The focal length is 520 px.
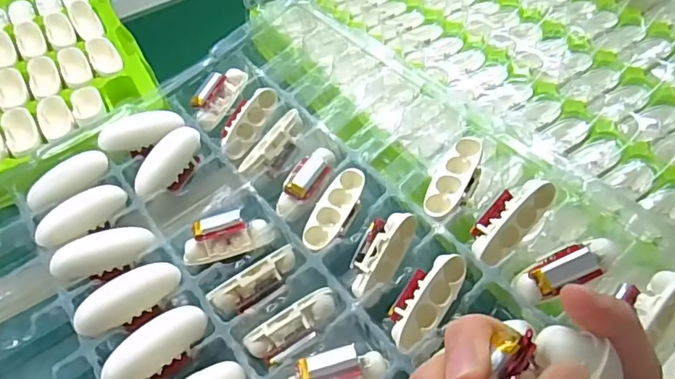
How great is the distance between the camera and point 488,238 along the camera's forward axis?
0.313m

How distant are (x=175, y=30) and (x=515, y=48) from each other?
0.421 metres

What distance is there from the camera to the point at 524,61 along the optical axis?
48.0 centimetres

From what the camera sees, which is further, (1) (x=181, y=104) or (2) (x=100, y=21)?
(2) (x=100, y=21)

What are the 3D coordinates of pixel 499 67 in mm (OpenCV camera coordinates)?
(152, -114, 483)

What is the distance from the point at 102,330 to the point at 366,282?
6.63 inches

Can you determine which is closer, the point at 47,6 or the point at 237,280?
the point at 237,280

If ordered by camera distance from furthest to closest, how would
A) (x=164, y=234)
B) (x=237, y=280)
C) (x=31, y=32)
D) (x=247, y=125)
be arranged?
(x=31, y=32), (x=247, y=125), (x=164, y=234), (x=237, y=280)

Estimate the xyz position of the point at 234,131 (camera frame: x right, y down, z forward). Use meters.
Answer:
(-0.084, -0.047, 0.423)

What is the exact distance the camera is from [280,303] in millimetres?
336

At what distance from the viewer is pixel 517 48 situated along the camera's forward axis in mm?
498

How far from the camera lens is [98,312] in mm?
324

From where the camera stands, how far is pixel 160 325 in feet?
1.034

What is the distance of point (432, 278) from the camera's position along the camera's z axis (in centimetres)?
30.6

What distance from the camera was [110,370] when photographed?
297 mm

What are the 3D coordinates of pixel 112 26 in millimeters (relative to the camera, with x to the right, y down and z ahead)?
(-249, -180, 582)

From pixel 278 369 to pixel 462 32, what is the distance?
36.8cm

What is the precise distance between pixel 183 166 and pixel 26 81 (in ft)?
0.799

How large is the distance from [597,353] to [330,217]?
9.38 inches

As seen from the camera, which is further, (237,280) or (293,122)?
(293,122)

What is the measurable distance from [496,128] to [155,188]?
0.279 metres

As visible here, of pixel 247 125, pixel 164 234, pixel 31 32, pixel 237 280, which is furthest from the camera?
pixel 31 32

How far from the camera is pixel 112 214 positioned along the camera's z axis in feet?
1.294
